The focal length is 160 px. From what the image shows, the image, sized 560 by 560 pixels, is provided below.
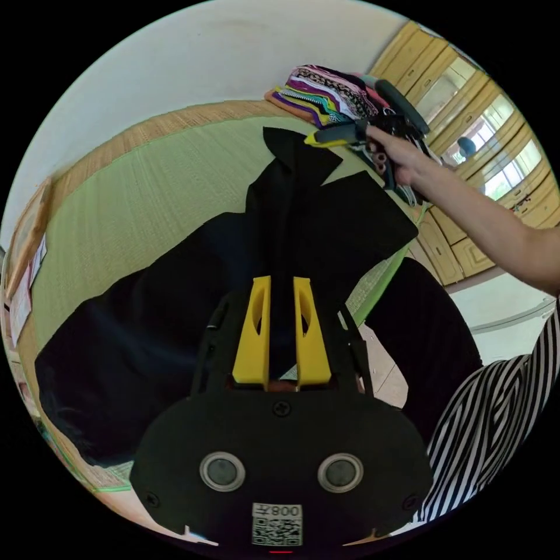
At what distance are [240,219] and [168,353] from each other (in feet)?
0.89

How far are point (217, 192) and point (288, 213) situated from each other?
180 mm

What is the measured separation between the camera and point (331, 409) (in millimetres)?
46

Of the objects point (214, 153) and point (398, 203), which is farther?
point (398, 203)

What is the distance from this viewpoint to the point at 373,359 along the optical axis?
1.10m

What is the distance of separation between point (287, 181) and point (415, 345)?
1.820 ft

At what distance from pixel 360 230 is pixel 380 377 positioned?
1.29m

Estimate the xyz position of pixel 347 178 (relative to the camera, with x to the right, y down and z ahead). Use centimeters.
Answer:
(23.0, -37.9, 48.4)

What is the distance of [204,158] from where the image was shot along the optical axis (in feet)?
1.17

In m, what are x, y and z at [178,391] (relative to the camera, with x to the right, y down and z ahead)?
(-0.165, 0.168, 0.196)

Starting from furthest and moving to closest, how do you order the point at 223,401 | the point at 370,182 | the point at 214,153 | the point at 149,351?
the point at 370,182, the point at 214,153, the point at 149,351, the point at 223,401

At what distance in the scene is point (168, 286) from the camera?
22.5 centimetres

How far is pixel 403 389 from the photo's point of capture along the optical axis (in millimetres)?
1122

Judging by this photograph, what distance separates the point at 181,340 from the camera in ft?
0.69

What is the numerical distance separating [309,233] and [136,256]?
0.36 meters

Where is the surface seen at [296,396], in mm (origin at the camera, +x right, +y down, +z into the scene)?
(5, 40, 51)

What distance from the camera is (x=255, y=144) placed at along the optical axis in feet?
1.41

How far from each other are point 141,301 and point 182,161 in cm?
40.6

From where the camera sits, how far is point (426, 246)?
1.41m

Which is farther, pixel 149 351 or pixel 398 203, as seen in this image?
pixel 398 203

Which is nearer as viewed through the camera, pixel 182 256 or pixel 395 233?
pixel 182 256

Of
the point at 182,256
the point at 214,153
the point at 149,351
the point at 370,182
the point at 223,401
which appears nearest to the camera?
the point at 223,401

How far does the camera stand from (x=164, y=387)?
19.1cm
